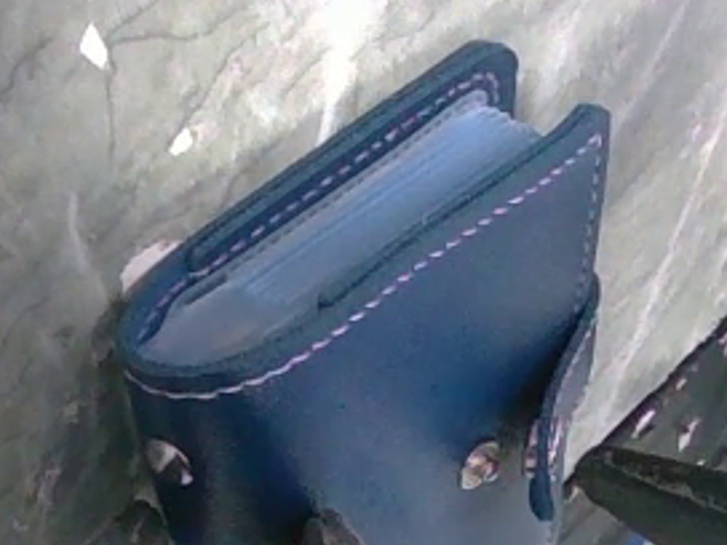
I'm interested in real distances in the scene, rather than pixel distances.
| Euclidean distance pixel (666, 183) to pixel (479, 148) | 10 cm |
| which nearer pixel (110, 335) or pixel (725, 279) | pixel (110, 335) |
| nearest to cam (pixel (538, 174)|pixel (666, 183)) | pixel (538, 174) |
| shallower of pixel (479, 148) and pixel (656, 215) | pixel (479, 148) |
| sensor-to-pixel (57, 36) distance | 11 cm |
